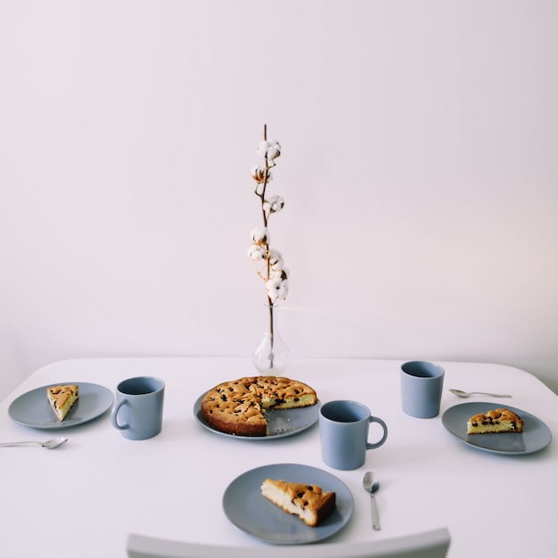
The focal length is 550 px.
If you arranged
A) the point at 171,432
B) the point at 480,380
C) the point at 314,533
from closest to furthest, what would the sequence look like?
the point at 314,533, the point at 171,432, the point at 480,380

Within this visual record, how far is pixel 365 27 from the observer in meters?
1.42

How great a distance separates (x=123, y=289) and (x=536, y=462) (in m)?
1.14

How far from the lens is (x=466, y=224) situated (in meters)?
1.49

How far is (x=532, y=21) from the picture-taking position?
54.7 inches

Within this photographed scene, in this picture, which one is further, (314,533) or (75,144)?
(75,144)

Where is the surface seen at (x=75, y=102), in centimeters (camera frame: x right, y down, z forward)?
(-56, -48, 151)

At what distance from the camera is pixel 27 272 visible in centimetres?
162

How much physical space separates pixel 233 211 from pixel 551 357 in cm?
99

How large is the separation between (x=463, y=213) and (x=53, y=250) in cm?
116

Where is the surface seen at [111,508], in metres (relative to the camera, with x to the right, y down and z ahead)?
(-0.26, 0.36, 0.87)

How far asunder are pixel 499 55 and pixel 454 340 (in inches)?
30.1

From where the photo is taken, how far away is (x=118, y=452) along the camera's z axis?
1.04 m

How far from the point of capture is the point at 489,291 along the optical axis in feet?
5.02

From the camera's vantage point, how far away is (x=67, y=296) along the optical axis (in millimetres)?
1624

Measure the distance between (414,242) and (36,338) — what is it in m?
1.15

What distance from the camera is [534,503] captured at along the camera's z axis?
872 millimetres

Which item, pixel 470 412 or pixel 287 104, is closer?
pixel 470 412

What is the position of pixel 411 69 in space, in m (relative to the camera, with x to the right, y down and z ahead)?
(0.34, -0.55, 1.43)

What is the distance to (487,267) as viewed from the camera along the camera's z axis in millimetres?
1516

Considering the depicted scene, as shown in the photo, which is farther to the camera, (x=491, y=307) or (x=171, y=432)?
(x=491, y=307)

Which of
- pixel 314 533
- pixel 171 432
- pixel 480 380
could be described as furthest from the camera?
pixel 480 380

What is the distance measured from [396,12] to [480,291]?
77 cm
